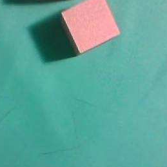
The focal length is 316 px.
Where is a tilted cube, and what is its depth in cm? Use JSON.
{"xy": [91, 22], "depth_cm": 20.8}
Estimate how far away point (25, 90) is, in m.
0.241
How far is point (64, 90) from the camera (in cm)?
24.2
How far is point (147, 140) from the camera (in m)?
0.246
